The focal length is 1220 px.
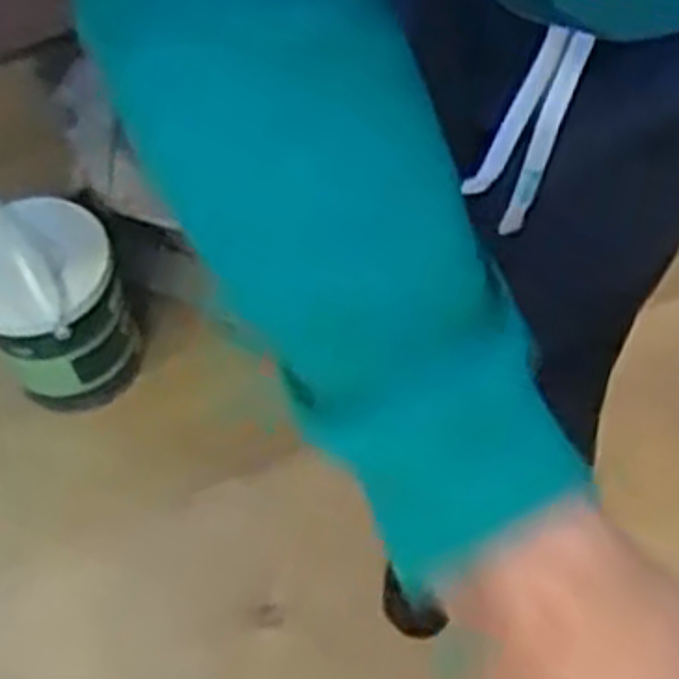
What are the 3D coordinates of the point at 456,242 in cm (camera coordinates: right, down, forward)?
(3.8, -3.1, 39.4)

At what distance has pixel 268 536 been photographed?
1.427 m

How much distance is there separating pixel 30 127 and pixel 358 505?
79.5 cm

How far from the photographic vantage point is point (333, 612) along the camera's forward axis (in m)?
1.370

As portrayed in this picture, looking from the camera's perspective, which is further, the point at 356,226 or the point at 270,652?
the point at 270,652

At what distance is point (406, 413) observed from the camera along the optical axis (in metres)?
0.375

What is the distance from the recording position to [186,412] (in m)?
1.529

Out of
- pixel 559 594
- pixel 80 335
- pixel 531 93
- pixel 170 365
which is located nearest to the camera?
pixel 559 594

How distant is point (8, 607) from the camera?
4.780 feet

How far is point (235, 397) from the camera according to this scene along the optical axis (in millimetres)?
1437

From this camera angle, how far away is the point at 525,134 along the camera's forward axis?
24.68 inches

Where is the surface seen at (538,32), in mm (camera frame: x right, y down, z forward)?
(97, -150, 589)

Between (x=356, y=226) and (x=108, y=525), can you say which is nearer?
(x=356, y=226)

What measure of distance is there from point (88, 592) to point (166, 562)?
0.095 meters

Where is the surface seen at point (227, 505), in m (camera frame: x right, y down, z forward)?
(-0.132, 0.196, 1.462)

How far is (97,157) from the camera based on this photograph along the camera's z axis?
4.790 ft

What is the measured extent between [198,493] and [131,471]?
99 mm

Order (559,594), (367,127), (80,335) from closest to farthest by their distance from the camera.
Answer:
(559,594)
(367,127)
(80,335)

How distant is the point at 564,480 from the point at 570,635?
46 millimetres

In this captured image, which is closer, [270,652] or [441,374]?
[441,374]

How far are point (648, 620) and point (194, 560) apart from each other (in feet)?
3.748

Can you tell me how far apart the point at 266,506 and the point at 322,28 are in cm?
109.4

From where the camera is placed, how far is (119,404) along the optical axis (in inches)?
60.67
